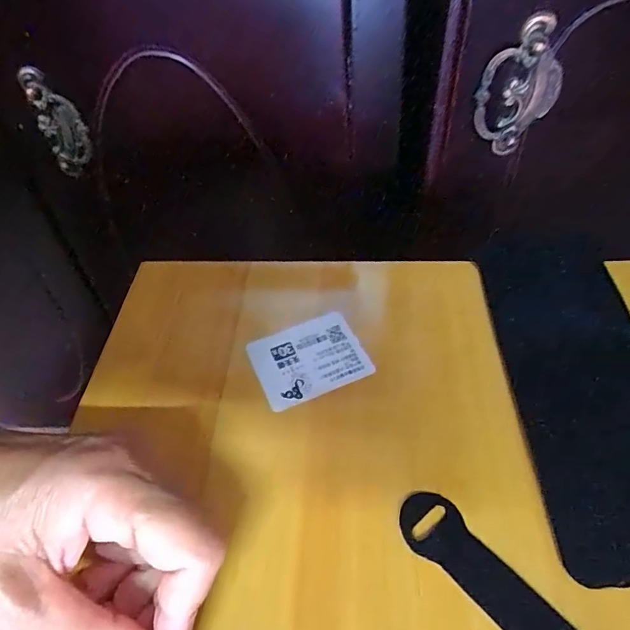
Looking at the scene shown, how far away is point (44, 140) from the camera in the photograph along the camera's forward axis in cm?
40.9

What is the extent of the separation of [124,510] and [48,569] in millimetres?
32

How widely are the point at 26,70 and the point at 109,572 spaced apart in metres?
0.36

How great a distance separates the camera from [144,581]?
184 mm

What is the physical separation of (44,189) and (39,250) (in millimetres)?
71

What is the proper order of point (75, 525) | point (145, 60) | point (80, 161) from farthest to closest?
1. point (80, 161)
2. point (145, 60)
3. point (75, 525)

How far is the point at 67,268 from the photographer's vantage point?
0.50 m

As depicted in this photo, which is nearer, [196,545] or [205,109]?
[196,545]

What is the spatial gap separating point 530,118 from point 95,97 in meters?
0.33

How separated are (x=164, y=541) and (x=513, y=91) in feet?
1.13

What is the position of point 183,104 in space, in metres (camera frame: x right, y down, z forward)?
(-0.105, -0.168, 0.390)

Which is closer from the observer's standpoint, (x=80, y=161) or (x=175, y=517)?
(x=175, y=517)

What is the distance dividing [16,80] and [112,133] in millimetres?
74

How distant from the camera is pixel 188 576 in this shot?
6.14 inches

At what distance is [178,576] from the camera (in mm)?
156

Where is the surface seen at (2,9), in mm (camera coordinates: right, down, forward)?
(-217, -212, 340)

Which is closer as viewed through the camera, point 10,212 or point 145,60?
point 145,60

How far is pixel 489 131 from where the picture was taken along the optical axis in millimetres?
358

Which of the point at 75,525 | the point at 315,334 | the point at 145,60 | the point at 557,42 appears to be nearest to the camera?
the point at 75,525

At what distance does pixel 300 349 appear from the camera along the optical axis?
0.28 meters

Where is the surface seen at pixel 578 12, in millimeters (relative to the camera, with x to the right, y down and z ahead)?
(163, -187, 304)

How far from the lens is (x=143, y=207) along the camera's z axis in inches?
17.77

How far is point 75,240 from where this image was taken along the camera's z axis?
0.48m
